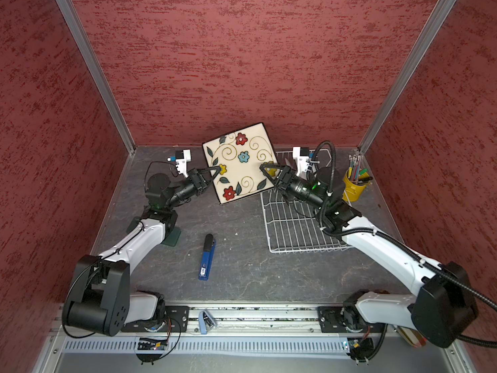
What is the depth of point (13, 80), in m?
0.608
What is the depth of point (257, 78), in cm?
97.6
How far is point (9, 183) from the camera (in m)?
0.597
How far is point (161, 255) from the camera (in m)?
0.882
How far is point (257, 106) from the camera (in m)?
1.085
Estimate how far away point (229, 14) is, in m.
0.806
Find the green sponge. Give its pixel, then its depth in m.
(172, 242), 0.905 m
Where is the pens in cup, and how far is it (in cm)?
(356, 174), 99.9 cm
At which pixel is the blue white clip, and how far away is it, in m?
(206, 321), 0.730 m
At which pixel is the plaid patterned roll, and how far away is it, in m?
(412, 337), 0.701 m
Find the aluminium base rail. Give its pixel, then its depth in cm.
(209, 327), 73.2 cm
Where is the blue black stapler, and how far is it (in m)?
(209, 248), 0.855 m
